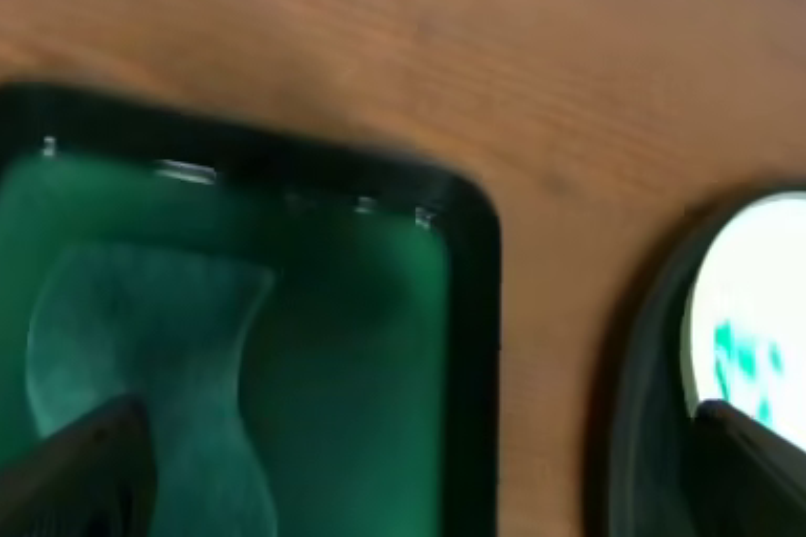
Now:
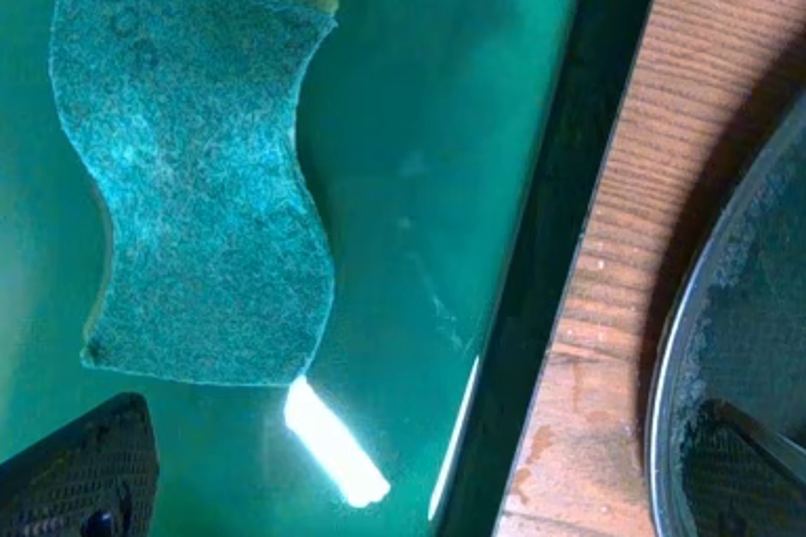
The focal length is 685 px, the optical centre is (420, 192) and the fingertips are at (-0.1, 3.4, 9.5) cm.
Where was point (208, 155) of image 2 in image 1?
[163, 393]
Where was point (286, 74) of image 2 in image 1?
[233, 324]
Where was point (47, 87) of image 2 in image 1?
[20, 347]
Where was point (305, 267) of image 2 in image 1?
[248, 508]
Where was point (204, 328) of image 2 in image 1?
out of view
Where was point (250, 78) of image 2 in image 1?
[205, 327]
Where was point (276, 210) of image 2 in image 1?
[221, 450]
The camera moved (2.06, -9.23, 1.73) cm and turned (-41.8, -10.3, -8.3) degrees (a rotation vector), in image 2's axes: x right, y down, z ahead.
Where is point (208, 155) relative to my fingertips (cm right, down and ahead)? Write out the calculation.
In image 1: (163, 393)
Lens distortion: small
Without the rotation = (163, 393) rotated by (41.8, 10.3, 8.3) degrees = (298, -164)
Disparity in y = -164 - 155 = -319 px
Pixels from centre = -164 - 192 = -356 px
Depth = (focal length × move down - pixels from centre × move ahead) / disparity = (685 × (-9.23) - (-356) × 1.73) / (-319) = (-6322.55 - (-615.88)) / (-319) = -5706.67 / (-319) = 17.9 cm
Right of the camera = (x - centre x) × depth / focal length = (208 - 420) × 17.9 / 685 = -5.5 cm
Down from the camera = (y - centre y) × depth / focal length = (155 - 192) × 17.9 / 685 = -1.0 cm
Offset = (right, down, depth) - fingertips = (-5.5, -1.0, 17.9) - (-0.1, 3.4, 9.5) = (-5.4, -4.4, 8.4) cm
Is that point where the fingertips would close? no
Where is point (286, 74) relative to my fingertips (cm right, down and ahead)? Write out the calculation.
In image 1: (233, 324)
Lens distortion: small
Without the rotation = (233, 324) rotated by (41.8, 10.3, 8.3) degrees = (369, -237)
Disparity in y = -237 - 74 = -311 px
Pixels from centre = -237 - 192 = -429 px
Depth = (focal length × move down - pixels from centre × move ahead) / disparity = (685 × (-9.23) - (-429) × 1.73) / (-311) = (-6322.55 - (-742.17)) / (-311) = -5580.38 / (-311) = 17.9 cm
Right of the camera = (x - centre x) × depth / focal length = (286 - 420) × 17.9 / 685 = -3.5 cm
Down from the camera = (y - centre y) × depth / focal length = (74 - 192) × 17.9 / 685 = -3.1 cm
Offset = (right, down, depth) - fingertips = (-3.5, -3.1, 17.9) - (-0.1, 3.4, 9.5) = (-3.4, -6.5, 8.4) cm
Is that point where the fingertips would close? no
